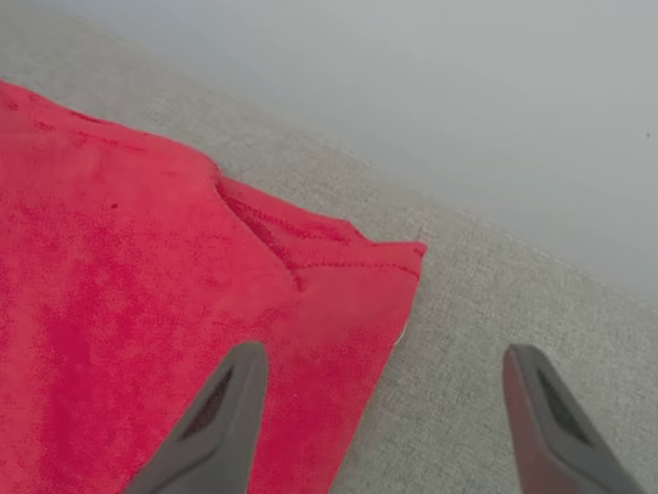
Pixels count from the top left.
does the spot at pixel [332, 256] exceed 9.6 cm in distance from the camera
Yes

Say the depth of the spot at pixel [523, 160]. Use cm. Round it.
42 cm

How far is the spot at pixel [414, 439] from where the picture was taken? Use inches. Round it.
8 in

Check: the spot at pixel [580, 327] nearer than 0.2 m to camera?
No

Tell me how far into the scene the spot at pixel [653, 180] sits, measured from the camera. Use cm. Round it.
39 cm

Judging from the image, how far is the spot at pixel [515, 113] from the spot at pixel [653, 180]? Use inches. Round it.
4 in

